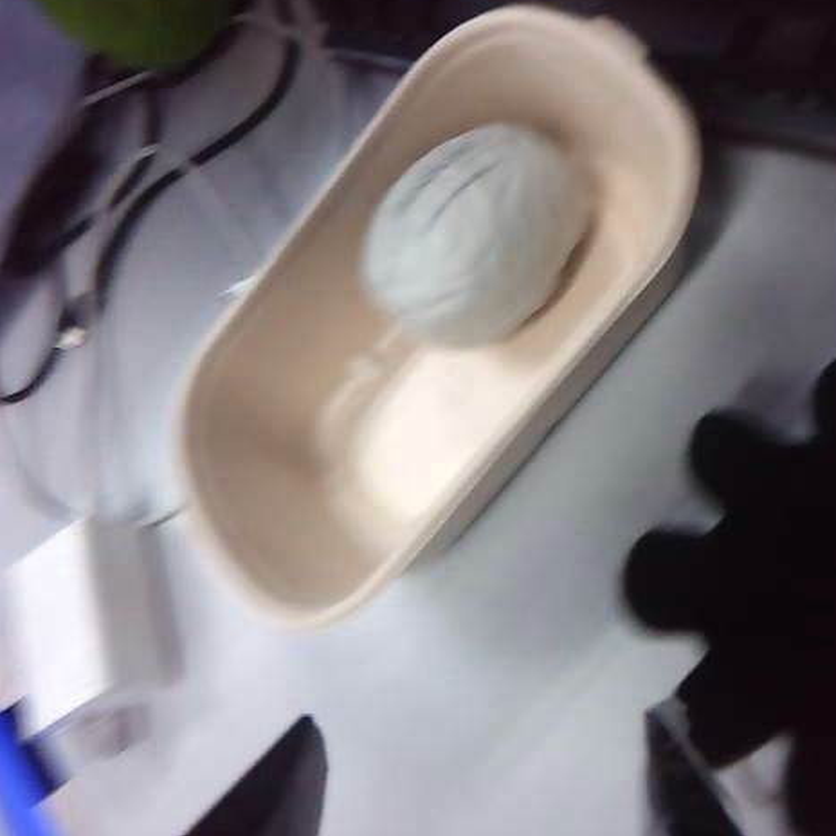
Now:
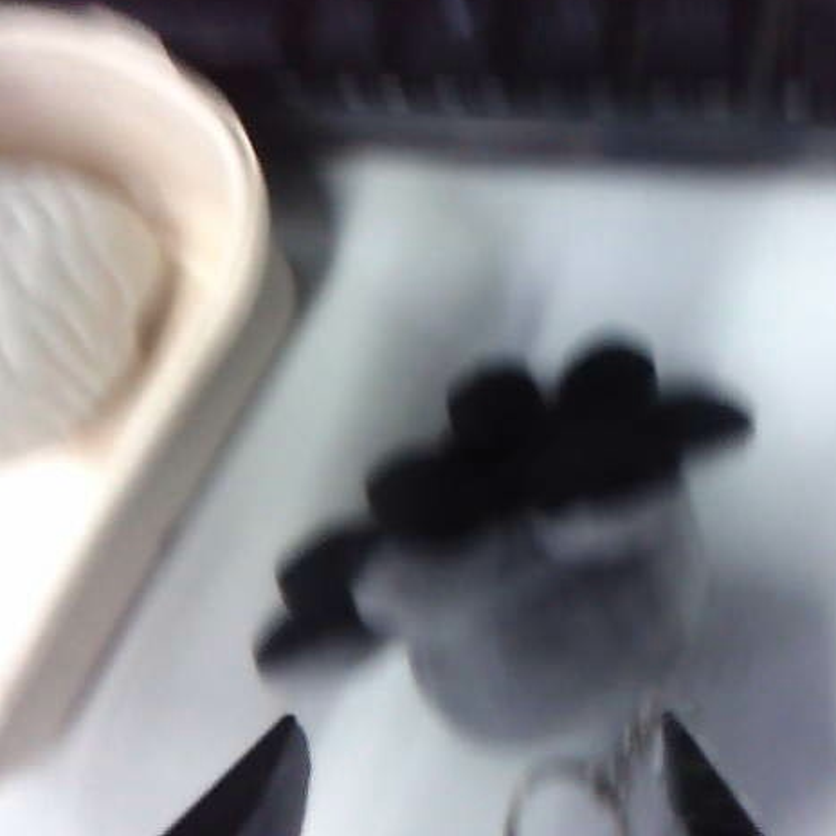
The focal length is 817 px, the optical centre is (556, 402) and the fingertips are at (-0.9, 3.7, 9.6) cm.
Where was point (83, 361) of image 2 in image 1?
[528, 286]
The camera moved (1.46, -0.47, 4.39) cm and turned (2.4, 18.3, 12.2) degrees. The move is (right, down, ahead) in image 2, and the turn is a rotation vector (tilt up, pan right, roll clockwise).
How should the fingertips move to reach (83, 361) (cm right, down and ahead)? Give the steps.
Same point in image 1: (528, 286)
Lens distortion: small
With the camera's turn undone = (528, 286) rotated by (-2.4, -18.3, -12.2) degrees = (235, 352)
Parallax in x = 235 − 83 = 152 px
Pixels from centre = 235 − 556 = -321 px
Depth = (focal length × move right − pixels from centre × move ahead) ÷ parallax = (817 × 1.46 − (-321) × 4.39) ÷ 152 = (1192.82 − (-1409.19)) ÷ 152 = 2602.01 ÷ 152 = 17.1 cm
Right of the camera = (x − centre x) × depth ÷ focal length = (83 − 556) × 17.1 ÷ 817 = -9.9 cm
Down from the camera = (y − centre y) × depth ÷ focal length = (361 − 402) × 17.1 ÷ 817 = -0.9 cm
Offset = (right, down, depth) − fingertips = (-9.9, -0.9, 17.1) − (-0.9, 3.7, 9.6) = (-9.0, -4.6, 7.5) cm
Would the fingertips close on that exact spot? no
